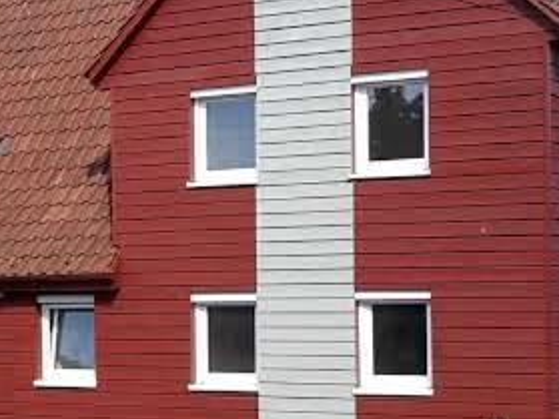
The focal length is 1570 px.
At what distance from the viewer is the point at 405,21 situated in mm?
19870

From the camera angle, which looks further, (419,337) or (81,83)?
(81,83)

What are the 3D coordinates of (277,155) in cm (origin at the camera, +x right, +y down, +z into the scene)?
(-4, -69, 2047)

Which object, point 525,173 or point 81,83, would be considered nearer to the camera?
point 525,173

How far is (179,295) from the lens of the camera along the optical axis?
824 inches

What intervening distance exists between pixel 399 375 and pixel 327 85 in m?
3.75

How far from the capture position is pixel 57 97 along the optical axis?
2391cm

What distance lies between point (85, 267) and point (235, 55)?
3.48 metres

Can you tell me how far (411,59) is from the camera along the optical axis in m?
19.8

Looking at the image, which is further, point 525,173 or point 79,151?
point 79,151

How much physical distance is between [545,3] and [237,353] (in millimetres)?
5882

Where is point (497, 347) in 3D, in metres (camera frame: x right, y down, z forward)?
(2.56, 1.65, 19.21)

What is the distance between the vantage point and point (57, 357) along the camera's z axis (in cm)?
2206

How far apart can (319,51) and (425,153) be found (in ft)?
6.23

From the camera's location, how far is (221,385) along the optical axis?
20724mm

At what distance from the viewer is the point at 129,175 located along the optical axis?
70.1ft

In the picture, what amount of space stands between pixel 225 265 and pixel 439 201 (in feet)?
9.73

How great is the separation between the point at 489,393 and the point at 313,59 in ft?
15.5

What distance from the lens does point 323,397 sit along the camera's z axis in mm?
20004

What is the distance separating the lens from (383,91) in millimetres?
20122

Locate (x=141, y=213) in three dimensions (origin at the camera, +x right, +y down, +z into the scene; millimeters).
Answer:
(-1858, 49, 21240)
